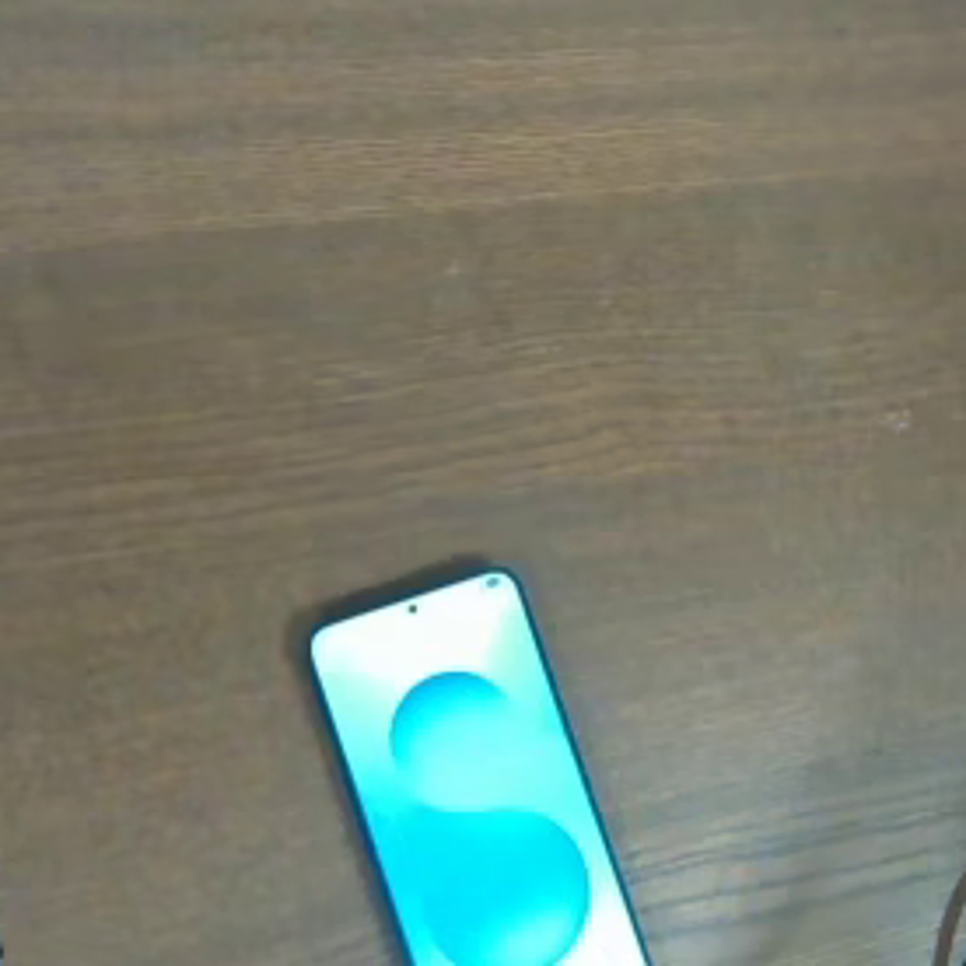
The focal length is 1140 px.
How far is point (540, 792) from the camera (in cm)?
37.7
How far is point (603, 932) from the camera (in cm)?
37.6
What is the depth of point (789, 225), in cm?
44.9
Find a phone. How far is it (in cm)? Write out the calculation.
Position in the image: (470, 785)
Endpoints: (380, 864), (588, 792)
Size in pixels = √((588 − 380)² + (864 − 792)²) = 220 px
True size ≈ 7.2 cm
Depth = focal length × true size ÷ size in pixels = 1140 × 7.2 ÷ 220 = 37.3 cm
